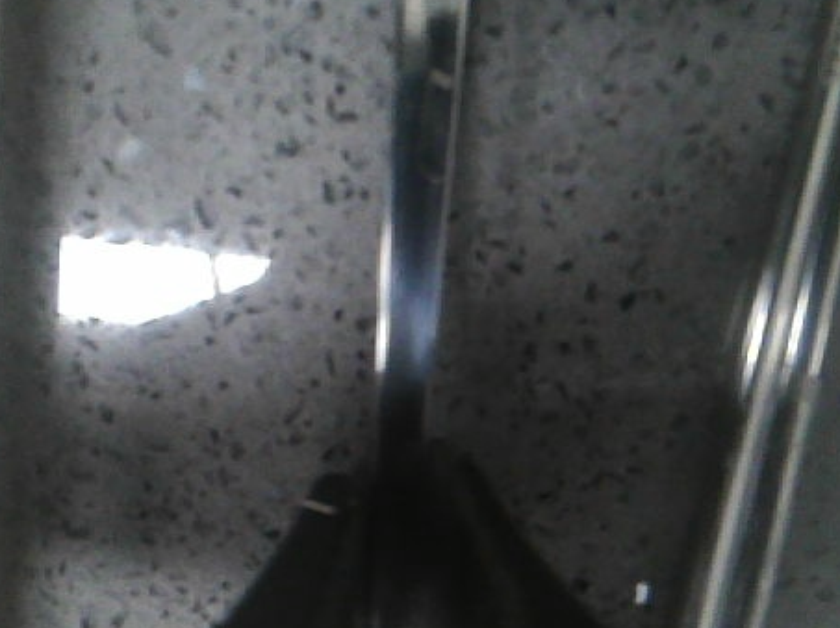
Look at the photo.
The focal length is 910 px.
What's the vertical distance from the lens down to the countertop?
113 millimeters.
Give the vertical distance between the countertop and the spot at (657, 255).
0 millimeters.
